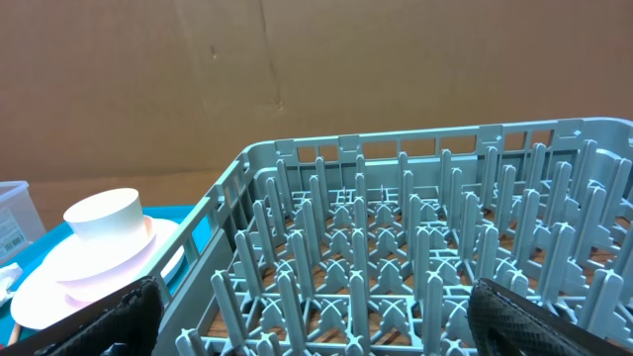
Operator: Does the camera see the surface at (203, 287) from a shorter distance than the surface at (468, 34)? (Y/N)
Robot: Y
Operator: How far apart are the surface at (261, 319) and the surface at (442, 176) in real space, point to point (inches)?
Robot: It comes to 11.0 inches.
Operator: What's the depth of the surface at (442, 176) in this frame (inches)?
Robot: 16.3 inches, roughly.
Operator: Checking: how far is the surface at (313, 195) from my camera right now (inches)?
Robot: 16.0 inches from the camera.
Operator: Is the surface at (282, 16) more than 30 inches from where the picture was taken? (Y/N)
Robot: N
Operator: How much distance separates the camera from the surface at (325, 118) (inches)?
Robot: Roughly 22.9 inches from the viewpoint.
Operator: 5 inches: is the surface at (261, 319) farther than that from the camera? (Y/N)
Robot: Y
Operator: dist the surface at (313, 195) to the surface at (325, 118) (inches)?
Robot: About 8.6 inches, straight-line.
